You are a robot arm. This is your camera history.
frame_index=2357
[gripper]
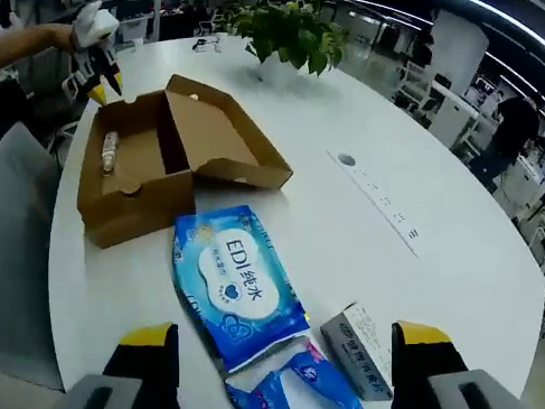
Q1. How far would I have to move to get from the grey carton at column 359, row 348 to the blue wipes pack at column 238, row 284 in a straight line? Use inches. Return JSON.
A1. {"answer_in": 5.6}

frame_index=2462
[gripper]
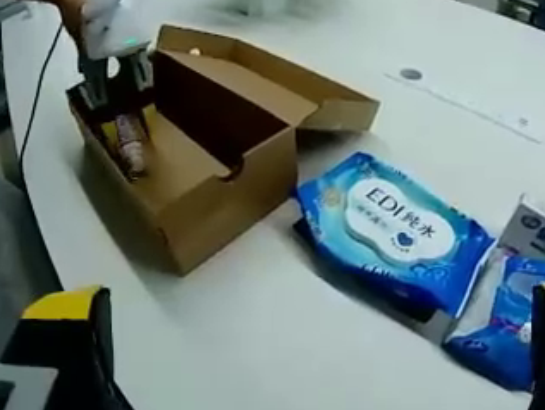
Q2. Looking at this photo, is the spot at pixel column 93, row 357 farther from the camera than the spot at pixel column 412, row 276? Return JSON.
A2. {"answer": false}

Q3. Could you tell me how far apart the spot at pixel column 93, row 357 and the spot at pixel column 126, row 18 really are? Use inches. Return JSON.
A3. {"answer_in": 13.4}

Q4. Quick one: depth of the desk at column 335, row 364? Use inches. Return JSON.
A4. {"answer_in": 10.5}

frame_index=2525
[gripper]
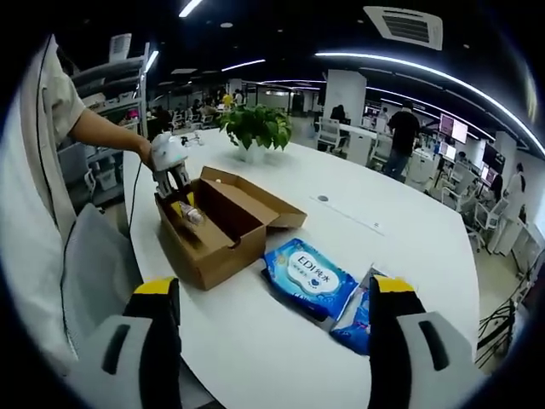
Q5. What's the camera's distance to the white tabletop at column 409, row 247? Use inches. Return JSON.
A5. {"answer_in": 16.3}

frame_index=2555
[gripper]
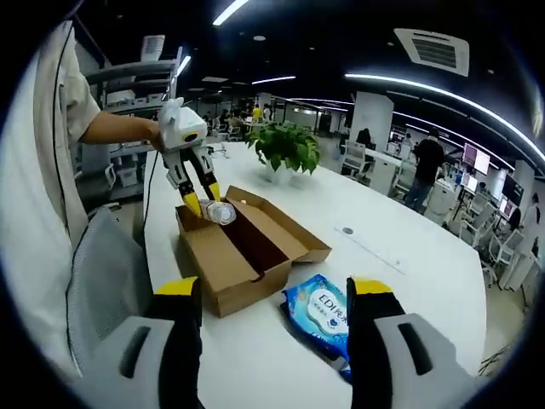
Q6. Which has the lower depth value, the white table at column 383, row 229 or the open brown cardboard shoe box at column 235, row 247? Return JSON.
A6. {"answer": "open brown cardboard shoe box"}

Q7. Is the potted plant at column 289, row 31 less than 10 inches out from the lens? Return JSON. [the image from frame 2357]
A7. {"answer": false}

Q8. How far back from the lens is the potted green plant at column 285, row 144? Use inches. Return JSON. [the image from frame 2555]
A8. {"answer_in": 30.3}

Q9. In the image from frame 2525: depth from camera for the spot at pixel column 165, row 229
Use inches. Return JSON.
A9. {"answer_in": 16.9}

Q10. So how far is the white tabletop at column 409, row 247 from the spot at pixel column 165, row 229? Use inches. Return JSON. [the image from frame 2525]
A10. {"answer_in": 28.0}

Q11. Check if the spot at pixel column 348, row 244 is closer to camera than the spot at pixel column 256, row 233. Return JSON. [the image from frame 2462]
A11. {"answer": true}

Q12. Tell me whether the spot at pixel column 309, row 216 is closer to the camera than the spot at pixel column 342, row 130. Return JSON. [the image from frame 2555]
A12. {"answer": true}

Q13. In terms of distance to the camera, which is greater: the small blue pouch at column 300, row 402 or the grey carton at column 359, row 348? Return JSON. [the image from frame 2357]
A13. {"answer": "grey carton"}

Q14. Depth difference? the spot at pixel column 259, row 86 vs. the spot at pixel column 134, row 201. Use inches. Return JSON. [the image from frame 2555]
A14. {"answer_in": 150.3}

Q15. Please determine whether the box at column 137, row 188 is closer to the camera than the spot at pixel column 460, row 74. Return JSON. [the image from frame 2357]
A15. {"answer": true}

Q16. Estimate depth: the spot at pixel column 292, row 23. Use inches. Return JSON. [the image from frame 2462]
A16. {"answer_in": 29.6}

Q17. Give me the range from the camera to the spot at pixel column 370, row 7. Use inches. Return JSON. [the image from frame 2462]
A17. {"answer_in": 32.4}

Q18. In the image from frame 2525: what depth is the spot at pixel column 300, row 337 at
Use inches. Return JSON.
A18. {"answer_in": 9.1}

